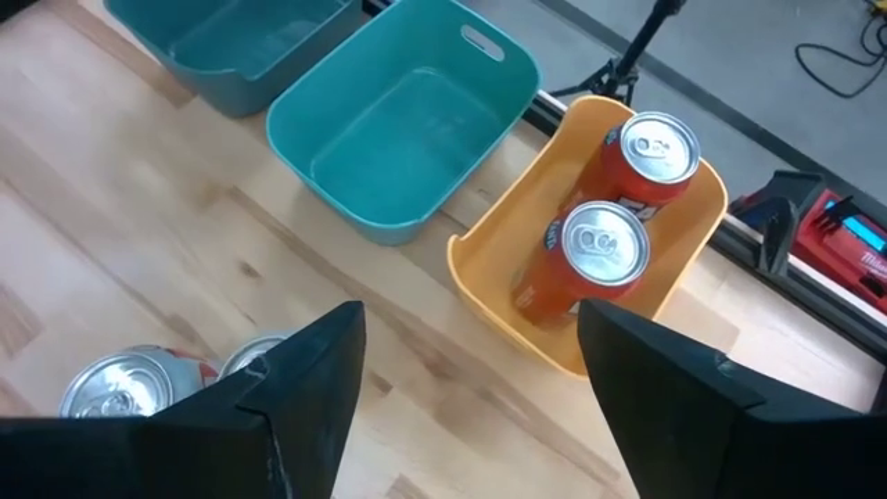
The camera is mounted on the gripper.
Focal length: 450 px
the orange bin near (484, 283) depth - 15.1 in.
left or right the orange bin near (484, 283) - Right.
